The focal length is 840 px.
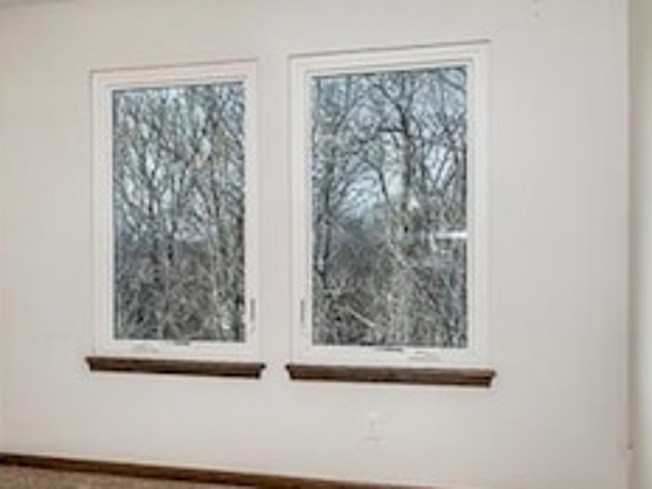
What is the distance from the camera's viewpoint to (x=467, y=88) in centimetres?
388

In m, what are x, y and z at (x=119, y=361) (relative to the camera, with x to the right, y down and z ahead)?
(-1.04, 0.58, 4.03)

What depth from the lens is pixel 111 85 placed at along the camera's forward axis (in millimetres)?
4134

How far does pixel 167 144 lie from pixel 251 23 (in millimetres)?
710

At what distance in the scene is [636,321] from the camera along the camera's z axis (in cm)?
361

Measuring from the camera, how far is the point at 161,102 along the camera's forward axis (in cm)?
413

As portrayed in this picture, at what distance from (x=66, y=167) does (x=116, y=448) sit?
145cm

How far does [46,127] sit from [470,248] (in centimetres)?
217

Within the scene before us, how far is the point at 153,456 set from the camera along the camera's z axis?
4.02m

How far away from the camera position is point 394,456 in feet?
12.6

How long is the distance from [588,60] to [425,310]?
1.26 m

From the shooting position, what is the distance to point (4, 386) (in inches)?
163

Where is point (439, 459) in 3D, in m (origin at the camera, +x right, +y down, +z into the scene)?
(0.48, 0.96, 3.82)

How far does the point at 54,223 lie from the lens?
413 cm

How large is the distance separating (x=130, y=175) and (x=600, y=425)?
2432 millimetres

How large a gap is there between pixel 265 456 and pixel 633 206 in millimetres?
1928

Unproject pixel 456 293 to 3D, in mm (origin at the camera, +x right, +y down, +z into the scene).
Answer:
(554, 225, 3879)

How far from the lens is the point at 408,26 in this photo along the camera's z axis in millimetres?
3888
